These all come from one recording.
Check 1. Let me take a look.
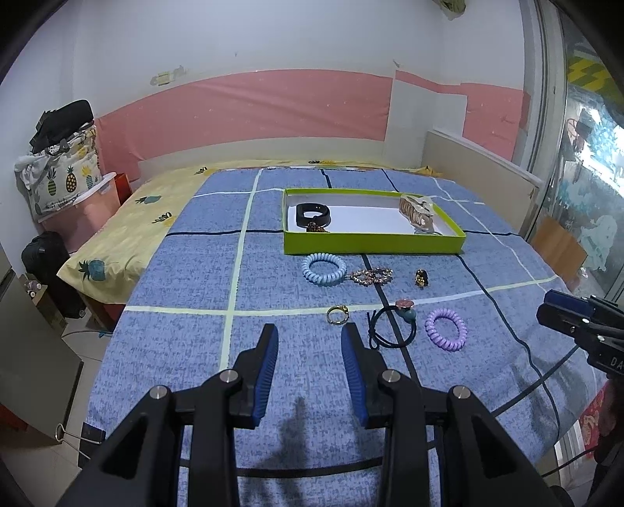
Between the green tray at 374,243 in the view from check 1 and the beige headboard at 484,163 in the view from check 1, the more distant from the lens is the beige headboard.
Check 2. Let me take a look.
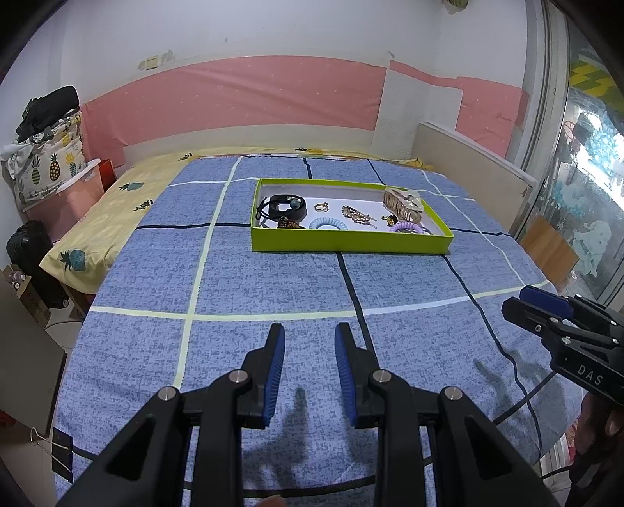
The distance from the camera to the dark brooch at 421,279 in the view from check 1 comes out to 26.5cm.
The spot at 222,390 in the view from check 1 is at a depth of 6.8cm.
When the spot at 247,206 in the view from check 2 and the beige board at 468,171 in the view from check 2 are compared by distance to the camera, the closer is the spot at 247,206 in the view from check 2.
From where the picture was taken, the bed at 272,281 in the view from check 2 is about 24.6cm away.
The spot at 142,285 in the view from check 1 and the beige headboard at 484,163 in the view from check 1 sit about 135.9cm from each other.
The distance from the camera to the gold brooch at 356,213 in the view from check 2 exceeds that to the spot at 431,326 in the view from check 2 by 13.7cm.
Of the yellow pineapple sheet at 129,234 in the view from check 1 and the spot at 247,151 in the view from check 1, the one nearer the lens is the yellow pineapple sheet at 129,234 in the view from check 1.
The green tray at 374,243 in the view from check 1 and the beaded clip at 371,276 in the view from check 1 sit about 5.0cm from each other.
